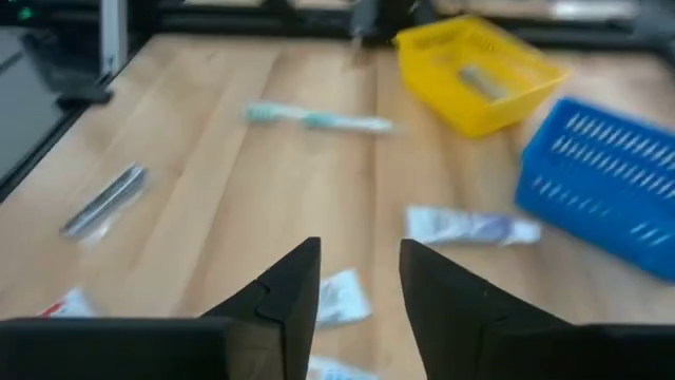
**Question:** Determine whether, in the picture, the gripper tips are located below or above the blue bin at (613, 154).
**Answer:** In the picture, the gripper tips are below the blue bin at (613, 154).

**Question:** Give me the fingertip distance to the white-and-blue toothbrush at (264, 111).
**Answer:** The white-and-blue toothbrush is 29.3 centimetres away.

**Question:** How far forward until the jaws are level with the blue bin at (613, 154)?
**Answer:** The blue bin: 20.7 centimetres.

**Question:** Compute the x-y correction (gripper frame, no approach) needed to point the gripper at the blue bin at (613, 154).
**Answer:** The gripper should go 24.4 centimetres right and 2.2 centimetres down.

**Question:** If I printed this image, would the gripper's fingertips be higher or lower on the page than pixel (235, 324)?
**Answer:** The gripper's fingertips are higher in the image.

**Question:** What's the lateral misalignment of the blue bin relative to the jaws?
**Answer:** Around 24.4 centimetres right.

